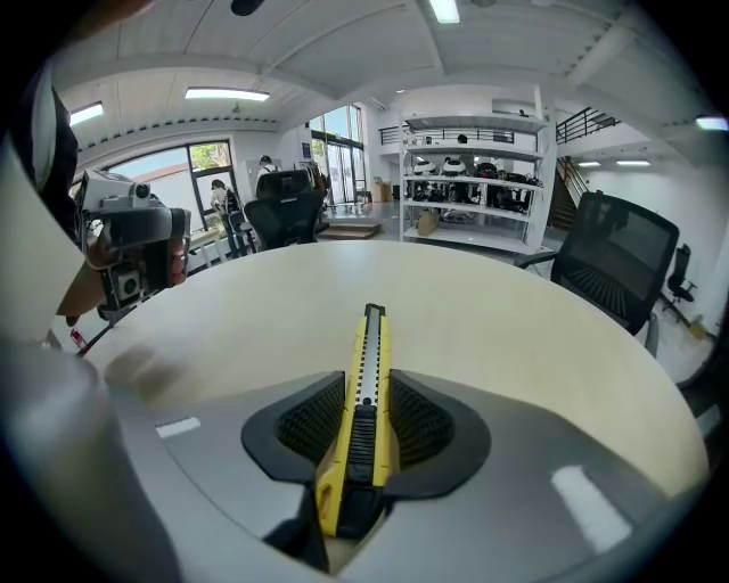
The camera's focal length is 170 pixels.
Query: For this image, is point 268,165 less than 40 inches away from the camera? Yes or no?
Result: No
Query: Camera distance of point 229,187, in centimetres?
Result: 287.0
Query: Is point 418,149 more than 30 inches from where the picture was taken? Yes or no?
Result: Yes
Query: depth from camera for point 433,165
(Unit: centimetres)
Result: 196.9
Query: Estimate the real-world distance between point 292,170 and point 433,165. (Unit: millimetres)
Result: 2018
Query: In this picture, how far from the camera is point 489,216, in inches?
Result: 118.3
